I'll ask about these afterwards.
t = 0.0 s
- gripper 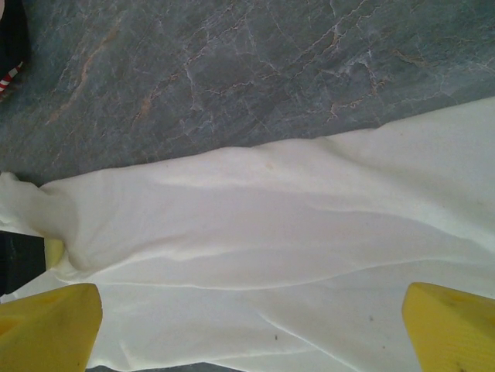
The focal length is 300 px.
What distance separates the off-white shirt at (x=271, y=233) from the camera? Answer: 0.246 m.
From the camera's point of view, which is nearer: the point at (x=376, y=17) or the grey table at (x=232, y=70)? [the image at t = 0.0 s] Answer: The point at (x=376, y=17).
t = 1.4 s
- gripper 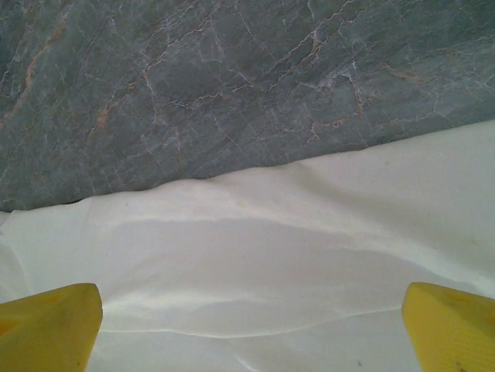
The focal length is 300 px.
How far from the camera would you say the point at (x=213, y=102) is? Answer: 0.221 m.
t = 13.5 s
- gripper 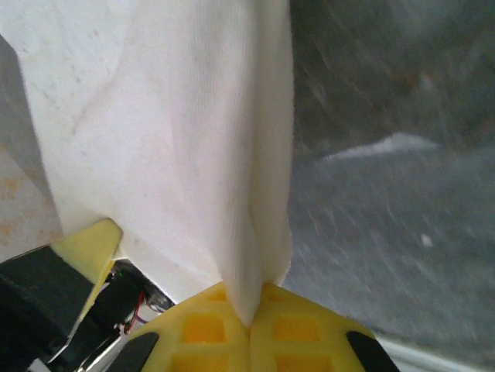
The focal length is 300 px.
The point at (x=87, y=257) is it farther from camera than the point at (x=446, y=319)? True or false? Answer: True.
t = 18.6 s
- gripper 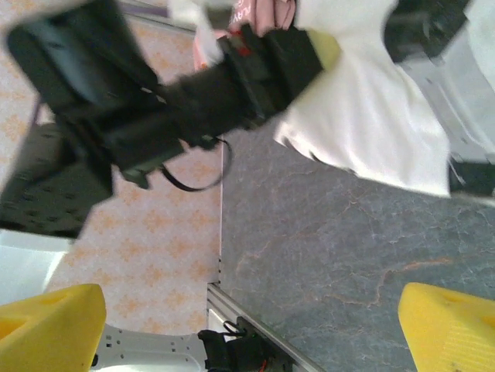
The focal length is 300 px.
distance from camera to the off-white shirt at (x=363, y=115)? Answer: 0.263 m.
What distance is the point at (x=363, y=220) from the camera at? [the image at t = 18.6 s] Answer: 0.373 m.
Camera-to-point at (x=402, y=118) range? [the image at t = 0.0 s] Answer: 0.199 m.
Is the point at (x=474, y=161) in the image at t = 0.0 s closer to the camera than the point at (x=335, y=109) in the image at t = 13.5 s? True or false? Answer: False.
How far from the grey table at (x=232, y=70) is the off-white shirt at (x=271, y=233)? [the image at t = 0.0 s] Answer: 0.142 m.
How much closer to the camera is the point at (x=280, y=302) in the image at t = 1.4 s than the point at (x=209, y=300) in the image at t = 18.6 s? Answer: 0.632 m.
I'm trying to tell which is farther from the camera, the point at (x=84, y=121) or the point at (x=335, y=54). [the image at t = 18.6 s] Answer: The point at (x=335, y=54).
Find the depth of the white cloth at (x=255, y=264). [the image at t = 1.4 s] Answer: 0.218 m.
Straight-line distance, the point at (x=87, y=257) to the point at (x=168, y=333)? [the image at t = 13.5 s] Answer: 0.153 m.
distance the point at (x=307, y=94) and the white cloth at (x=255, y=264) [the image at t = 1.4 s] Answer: 0.122 m.
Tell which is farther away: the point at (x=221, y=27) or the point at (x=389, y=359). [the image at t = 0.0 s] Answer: The point at (x=221, y=27).
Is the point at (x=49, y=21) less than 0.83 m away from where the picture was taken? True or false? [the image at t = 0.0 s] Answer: True.
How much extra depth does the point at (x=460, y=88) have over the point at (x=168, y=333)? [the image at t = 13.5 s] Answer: 0.021 m.
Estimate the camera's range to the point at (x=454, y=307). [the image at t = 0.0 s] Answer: 0.074 m.
